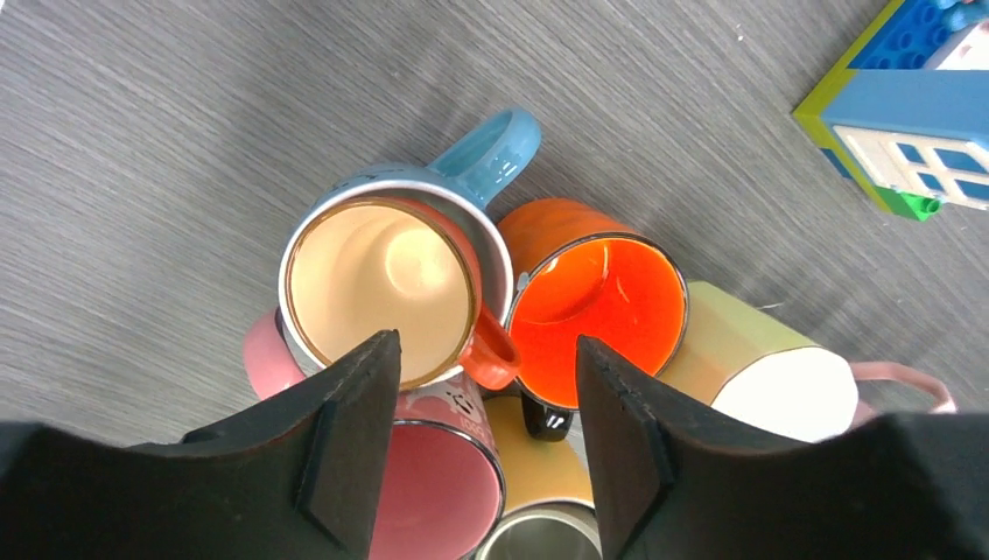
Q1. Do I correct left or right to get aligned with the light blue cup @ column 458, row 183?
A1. Left

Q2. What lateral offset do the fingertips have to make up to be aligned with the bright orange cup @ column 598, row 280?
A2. Right by 65 millimeters

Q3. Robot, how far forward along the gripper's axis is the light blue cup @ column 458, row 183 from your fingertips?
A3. 65 millimeters

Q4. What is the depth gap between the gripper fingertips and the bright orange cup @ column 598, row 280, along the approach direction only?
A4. 112 millimeters

